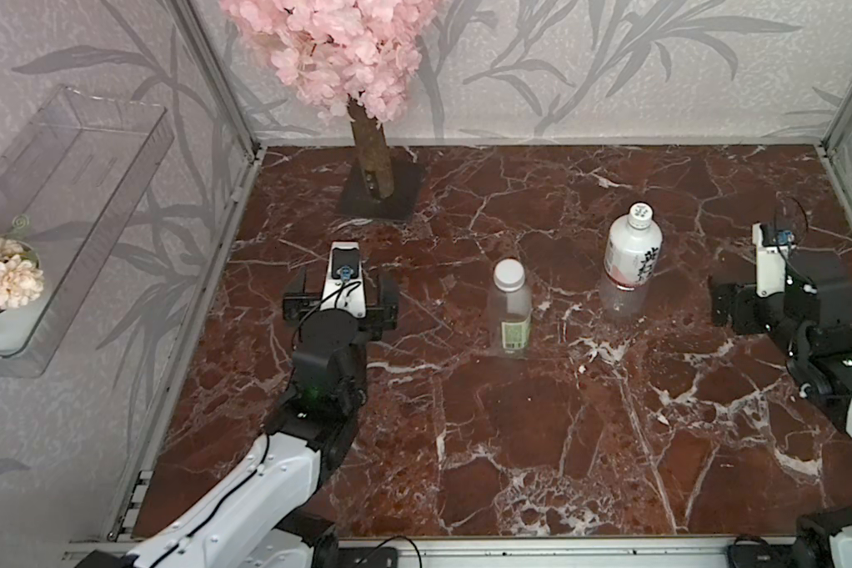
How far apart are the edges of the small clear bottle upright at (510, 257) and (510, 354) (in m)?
0.177
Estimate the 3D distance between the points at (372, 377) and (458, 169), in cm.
43.4
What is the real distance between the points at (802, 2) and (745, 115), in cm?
25.5
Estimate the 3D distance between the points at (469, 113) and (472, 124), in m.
0.031
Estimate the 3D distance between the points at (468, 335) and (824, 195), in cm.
71.7
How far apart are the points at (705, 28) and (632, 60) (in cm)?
13.8
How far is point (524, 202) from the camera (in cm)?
114.9
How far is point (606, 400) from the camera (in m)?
0.899
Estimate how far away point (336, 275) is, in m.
0.696
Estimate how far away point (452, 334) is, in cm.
96.8
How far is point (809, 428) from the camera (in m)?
0.875
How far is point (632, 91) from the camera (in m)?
1.188
